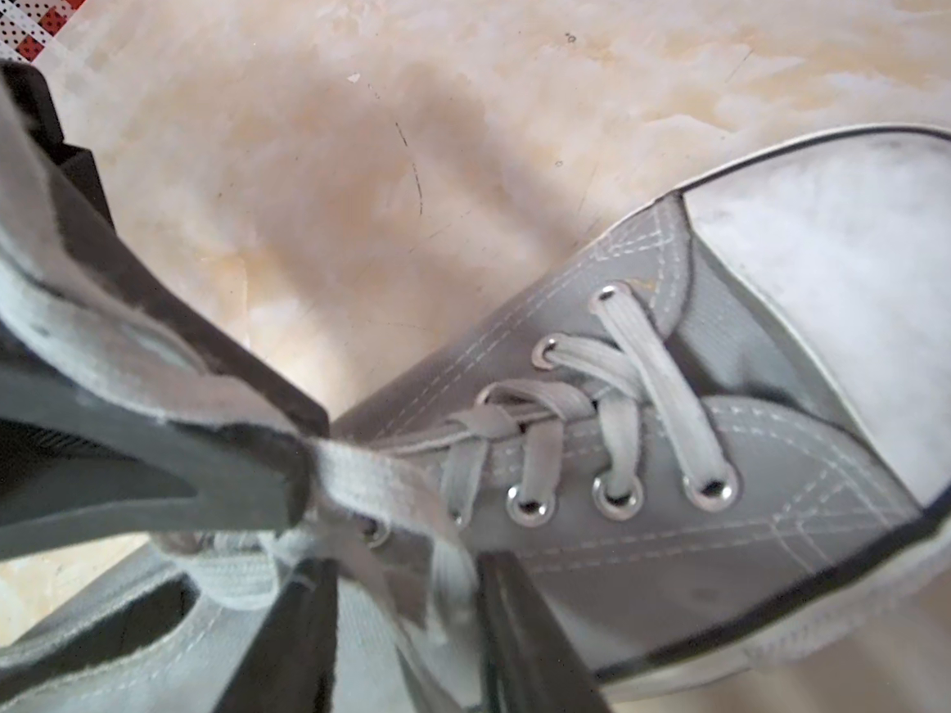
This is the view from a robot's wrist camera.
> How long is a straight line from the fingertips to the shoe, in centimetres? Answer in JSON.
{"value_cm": 7.0}
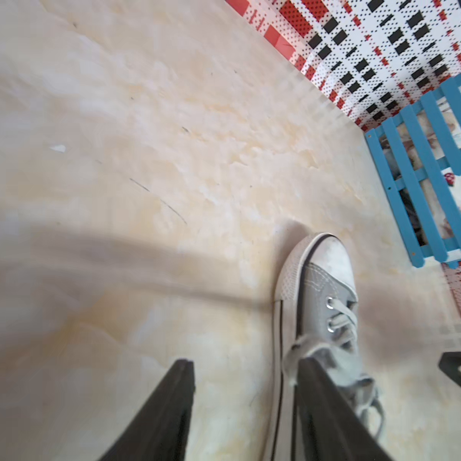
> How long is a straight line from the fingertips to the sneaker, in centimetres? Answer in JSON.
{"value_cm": 11.6}
